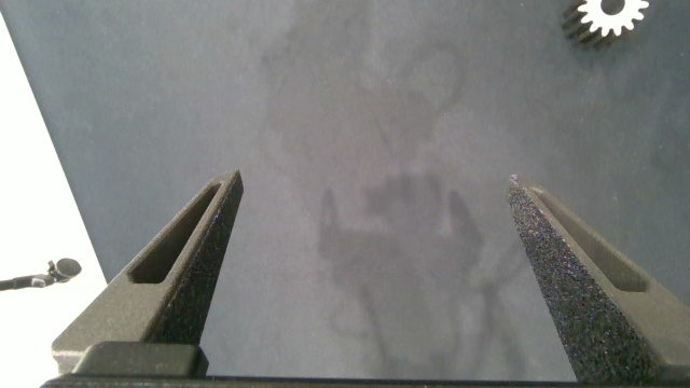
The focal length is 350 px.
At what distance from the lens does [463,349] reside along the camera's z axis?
28.6cm

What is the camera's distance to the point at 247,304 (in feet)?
1.018

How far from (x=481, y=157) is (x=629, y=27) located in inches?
4.92

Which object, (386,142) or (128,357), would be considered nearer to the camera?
(128,357)

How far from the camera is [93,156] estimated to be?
1.053 ft

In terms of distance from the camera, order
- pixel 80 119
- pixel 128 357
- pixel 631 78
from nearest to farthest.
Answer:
pixel 128 357, pixel 631 78, pixel 80 119

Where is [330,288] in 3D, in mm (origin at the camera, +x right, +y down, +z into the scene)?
(-12, 81, 299)

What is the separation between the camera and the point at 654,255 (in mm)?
262

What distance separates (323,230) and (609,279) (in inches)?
8.93

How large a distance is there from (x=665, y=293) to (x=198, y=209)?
0.117 m

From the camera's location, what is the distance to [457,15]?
0.889ft

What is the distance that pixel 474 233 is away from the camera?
0.916 ft

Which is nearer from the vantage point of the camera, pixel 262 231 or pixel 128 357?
pixel 128 357

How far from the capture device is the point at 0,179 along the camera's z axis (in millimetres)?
331

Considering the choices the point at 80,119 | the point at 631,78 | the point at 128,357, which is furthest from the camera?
the point at 80,119

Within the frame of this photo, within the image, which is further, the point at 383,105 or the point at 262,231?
the point at 262,231

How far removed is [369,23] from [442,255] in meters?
0.197

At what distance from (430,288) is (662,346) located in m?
0.228

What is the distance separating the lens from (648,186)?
10.23 inches

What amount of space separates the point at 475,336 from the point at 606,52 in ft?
0.789

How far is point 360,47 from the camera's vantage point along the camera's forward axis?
283 millimetres

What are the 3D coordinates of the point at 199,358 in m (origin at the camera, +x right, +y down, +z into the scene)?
(-0.027, 0.030, 0.064)

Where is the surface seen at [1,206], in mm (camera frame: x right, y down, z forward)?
(-329, 12, 333)
